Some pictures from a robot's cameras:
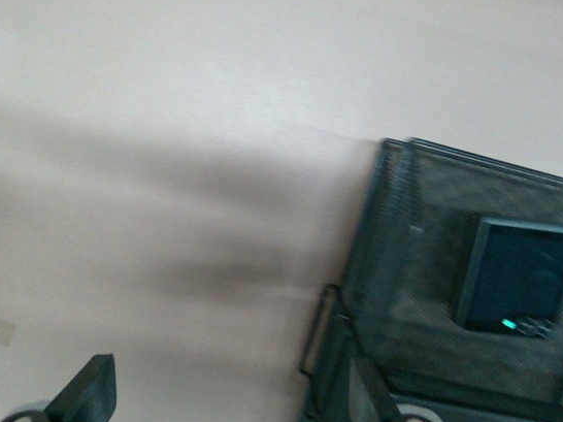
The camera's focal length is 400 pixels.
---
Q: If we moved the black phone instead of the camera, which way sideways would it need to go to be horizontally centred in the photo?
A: left
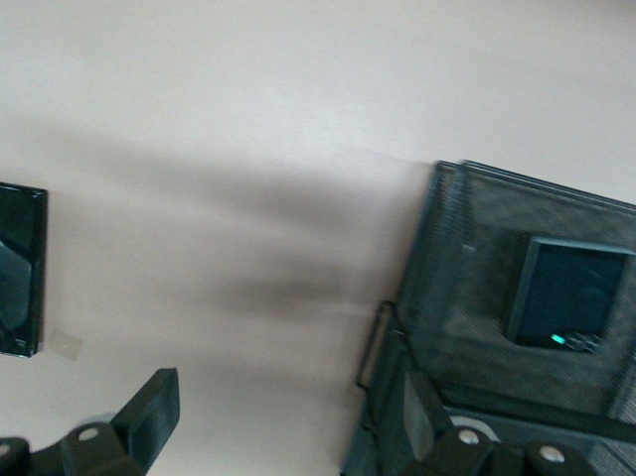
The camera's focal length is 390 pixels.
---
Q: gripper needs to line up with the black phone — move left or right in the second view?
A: right
